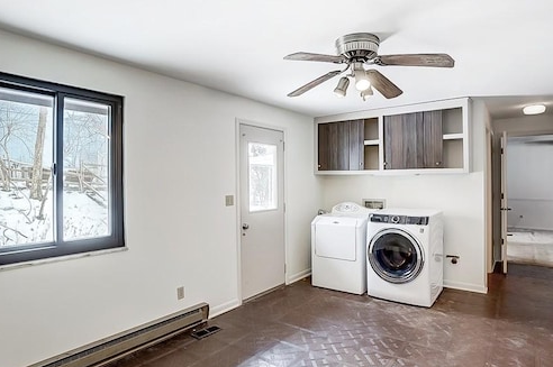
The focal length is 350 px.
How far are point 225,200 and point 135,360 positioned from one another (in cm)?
167

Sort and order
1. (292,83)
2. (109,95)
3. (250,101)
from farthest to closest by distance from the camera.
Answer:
1. (250,101)
2. (292,83)
3. (109,95)

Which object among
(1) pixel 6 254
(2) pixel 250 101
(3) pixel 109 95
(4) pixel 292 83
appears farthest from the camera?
(2) pixel 250 101

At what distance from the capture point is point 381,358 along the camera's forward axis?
266 centimetres

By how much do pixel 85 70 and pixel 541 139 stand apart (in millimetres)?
9851

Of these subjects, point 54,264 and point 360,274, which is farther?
point 360,274

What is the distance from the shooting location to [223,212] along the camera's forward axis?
3.77 m

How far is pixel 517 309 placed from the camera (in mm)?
3569

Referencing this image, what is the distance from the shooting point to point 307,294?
4252 millimetres

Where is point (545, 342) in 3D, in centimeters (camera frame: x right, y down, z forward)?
(224, 133, 281)

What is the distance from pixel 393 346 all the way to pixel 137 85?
3.06 m

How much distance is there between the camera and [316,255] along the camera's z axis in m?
4.53

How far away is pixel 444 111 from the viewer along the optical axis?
4235mm

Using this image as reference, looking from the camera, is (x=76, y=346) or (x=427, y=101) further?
(x=427, y=101)

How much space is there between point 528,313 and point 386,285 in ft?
4.63

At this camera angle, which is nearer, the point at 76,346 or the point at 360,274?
the point at 76,346

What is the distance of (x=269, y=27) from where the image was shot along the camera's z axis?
216 cm

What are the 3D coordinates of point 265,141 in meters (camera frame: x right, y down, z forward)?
(-0.12, -0.52, 4.38)

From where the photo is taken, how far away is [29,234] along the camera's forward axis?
96.7 inches

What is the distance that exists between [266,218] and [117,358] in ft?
7.09

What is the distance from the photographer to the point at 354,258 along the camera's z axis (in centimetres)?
421

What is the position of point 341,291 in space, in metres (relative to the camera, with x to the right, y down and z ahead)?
(0.81, 1.34, 4.33)

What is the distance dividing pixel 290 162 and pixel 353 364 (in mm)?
2734
